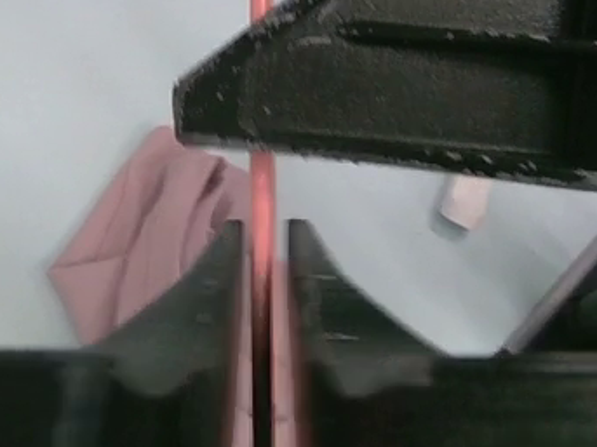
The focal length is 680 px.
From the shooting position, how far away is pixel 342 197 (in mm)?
543

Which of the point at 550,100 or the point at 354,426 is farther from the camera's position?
the point at 550,100

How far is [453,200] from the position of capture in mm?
547

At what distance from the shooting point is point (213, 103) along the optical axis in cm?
13.1

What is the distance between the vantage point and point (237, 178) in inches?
20.19

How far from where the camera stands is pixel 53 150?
19.59 inches

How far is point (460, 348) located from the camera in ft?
1.693

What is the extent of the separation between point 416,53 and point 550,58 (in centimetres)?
2.5

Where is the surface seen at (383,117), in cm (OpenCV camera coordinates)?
(1.6, -2.1, 13.0)

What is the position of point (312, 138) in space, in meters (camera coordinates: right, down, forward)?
(0.003, -0.017, 0.131)

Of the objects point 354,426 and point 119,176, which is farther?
point 119,176

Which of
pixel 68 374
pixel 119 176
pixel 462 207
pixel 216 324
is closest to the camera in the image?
pixel 68 374

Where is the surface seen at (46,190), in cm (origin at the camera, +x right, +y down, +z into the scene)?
(-18.3, -2.4, 48.4)

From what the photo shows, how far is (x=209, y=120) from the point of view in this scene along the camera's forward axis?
13.2 cm

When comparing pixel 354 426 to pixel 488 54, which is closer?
pixel 354 426

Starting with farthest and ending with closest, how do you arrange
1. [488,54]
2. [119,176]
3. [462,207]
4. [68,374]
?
[462,207] > [119,176] > [488,54] > [68,374]

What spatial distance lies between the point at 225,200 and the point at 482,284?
0.694 ft

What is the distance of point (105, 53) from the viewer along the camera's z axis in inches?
21.37

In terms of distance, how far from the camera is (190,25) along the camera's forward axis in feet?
1.885

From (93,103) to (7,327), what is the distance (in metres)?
0.182

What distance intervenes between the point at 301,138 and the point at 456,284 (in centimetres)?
42.8

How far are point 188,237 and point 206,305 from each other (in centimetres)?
36.0

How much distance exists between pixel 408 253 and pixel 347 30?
42.1cm
